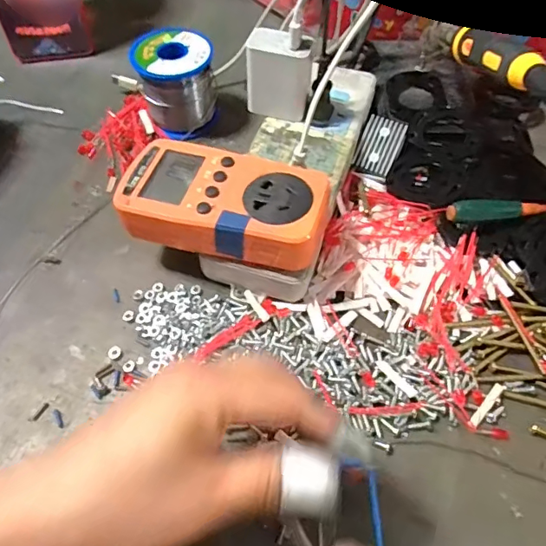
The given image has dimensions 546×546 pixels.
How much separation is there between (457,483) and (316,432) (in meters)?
0.124

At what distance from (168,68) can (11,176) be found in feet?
0.511

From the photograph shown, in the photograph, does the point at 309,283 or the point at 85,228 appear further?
the point at 85,228

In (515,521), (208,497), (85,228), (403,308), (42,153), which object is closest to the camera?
(208,497)

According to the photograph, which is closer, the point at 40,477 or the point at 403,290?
the point at 40,477

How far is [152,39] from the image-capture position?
394 millimetres

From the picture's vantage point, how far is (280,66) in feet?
1.148

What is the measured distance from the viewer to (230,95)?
449 millimetres

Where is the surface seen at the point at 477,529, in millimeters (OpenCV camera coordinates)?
(106, 133, 253)

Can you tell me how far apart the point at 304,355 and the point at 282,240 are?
7.6 centimetres

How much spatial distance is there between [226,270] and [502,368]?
0.185 metres

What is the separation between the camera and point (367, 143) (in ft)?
1.284

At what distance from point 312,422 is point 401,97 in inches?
13.35

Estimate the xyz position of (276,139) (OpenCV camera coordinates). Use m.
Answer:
(0.002, -0.103, 0.373)

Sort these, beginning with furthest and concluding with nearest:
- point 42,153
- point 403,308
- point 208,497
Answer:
point 42,153, point 403,308, point 208,497

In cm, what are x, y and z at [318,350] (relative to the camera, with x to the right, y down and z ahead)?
(2.9, 4.9, 30.5)

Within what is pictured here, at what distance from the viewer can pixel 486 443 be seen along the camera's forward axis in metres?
0.279

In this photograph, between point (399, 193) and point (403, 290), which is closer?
point (403, 290)

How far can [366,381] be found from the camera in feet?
0.967

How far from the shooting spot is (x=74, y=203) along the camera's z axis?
0.376 metres

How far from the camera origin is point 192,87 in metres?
0.397

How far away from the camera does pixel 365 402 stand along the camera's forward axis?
287 mm

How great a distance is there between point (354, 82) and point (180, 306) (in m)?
0.243
